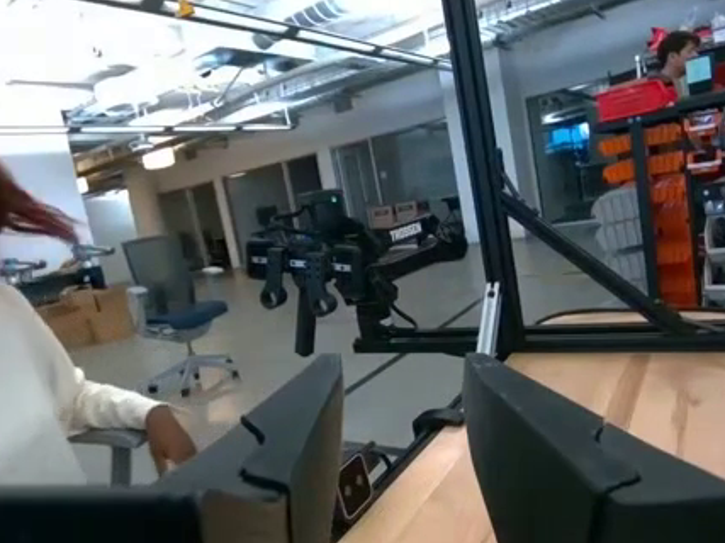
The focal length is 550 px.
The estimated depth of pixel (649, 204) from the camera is 2.572 metres.
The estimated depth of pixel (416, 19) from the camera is 4.522 metres.
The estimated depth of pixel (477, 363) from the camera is 0.101 metres.
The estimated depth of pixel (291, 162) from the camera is 5.365 metres.
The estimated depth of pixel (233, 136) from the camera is 5.396 metres.
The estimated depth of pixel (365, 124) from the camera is 5.264 metres.
